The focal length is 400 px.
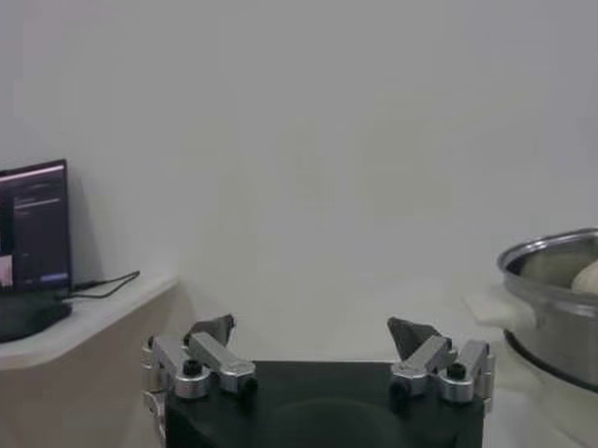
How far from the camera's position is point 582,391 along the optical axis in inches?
11.93

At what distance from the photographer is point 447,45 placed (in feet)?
2.245

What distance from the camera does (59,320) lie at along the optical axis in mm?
553

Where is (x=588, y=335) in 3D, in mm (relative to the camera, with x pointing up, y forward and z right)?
(-83, 295, 215)

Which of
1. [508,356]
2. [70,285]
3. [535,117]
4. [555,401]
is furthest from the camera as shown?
[70,285]

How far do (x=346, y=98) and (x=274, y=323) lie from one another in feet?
1.439

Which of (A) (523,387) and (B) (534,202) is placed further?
(B) (534,202)

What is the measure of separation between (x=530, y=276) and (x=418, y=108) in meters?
0.375

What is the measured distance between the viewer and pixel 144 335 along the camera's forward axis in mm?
814

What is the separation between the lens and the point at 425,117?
2.299 feet

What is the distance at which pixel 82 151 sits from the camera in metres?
0.805

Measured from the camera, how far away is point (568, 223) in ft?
2.211

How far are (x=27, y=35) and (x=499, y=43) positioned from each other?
89.9 cm

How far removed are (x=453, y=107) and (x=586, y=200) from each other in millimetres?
269

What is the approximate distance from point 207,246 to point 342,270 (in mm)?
265

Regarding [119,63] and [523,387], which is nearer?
[523,387]

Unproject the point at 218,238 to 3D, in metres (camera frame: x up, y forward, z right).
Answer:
(-0.027, 0.774, -0.155)

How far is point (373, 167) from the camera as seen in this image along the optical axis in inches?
28.37

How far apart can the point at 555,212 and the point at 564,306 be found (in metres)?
0.443

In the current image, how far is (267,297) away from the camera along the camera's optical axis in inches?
30.17

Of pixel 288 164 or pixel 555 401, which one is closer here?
pixel 555 401

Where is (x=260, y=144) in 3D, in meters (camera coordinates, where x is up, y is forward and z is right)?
(0.148, 0.749, -0.073)

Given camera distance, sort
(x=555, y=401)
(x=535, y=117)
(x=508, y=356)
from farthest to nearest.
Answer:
1. (x=535, y=117)
2. (x=508, y=356)
3. (x=555, y=401)
